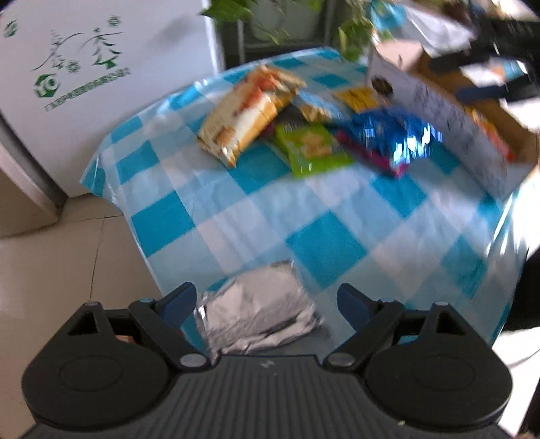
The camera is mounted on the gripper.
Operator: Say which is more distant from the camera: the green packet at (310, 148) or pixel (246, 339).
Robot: the green packet at (310, 148)
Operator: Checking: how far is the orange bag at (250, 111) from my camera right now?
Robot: 226 mm
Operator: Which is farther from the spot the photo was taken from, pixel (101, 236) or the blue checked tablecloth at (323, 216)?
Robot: pixel (101, 236)
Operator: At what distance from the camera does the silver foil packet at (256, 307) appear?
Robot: 165 mm
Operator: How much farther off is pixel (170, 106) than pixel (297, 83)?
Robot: 129 mm
